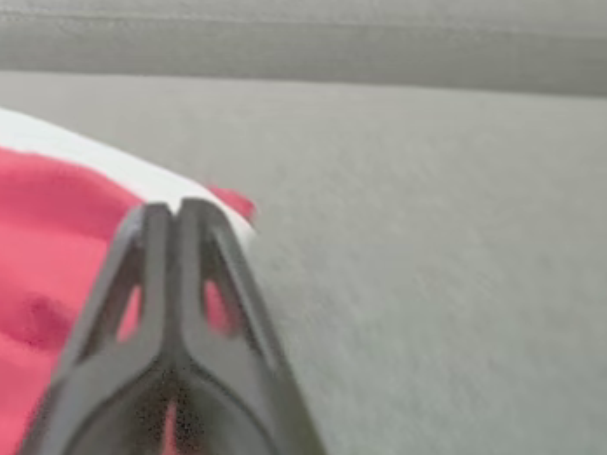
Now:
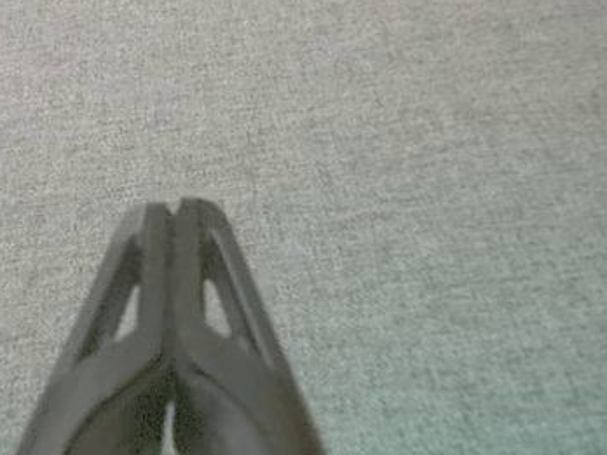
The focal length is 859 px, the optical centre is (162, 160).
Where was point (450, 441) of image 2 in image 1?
out of view
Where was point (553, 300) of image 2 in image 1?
out of view
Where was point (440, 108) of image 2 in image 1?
out of view
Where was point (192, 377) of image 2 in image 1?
on the gripper
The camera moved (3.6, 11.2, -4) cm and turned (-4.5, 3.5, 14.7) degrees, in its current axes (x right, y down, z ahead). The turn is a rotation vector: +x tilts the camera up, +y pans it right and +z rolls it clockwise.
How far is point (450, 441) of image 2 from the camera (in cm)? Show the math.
Same point in image 1: out of view, so can't triangulate
Depth by eye ≈ 13.8 cm
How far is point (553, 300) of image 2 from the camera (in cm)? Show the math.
Same point in image 1: out of view, so can't triangulate
Depth by eye ≈ 15.1 cm
